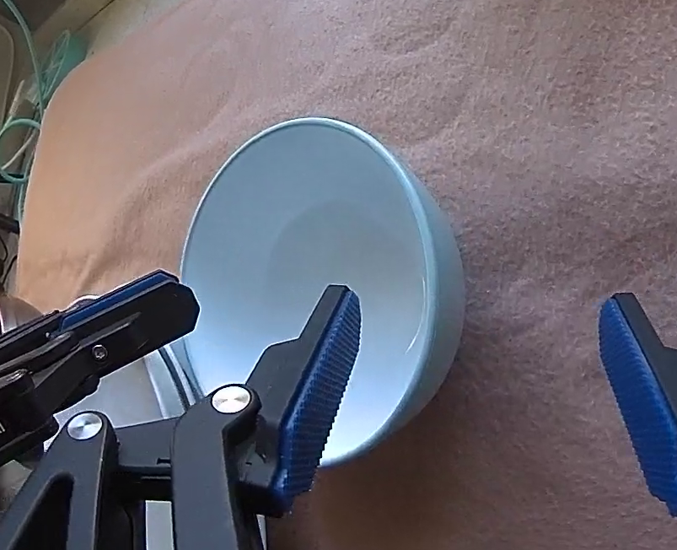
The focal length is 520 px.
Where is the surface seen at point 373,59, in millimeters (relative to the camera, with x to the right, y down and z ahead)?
(14, -98, 224)

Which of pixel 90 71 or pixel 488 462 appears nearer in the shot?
pixel 488 462

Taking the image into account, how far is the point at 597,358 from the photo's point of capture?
0.497 feet

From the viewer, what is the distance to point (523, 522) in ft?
0.53

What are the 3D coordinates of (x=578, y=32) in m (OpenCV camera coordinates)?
(0.088, -0.090, 0.164)

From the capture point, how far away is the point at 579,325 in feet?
0.51

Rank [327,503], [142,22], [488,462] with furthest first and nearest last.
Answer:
[142,22] > [327,503] > [488,462]

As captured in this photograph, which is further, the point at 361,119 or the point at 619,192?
the point at 361,119

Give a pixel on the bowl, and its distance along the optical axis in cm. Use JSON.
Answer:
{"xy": [301, 249], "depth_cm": 19.6}

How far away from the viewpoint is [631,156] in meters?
0.15

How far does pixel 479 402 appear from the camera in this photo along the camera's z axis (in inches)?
6.92

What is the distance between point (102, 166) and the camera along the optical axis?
15.23 inches

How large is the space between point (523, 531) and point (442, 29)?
0.20 m

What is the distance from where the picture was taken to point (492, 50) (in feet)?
0.61

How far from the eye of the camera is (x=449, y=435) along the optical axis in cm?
18.1

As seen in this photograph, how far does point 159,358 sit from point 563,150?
7.11 inches

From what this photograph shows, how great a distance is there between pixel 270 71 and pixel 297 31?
2.6 centimetres

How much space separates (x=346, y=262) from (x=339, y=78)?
100 mm
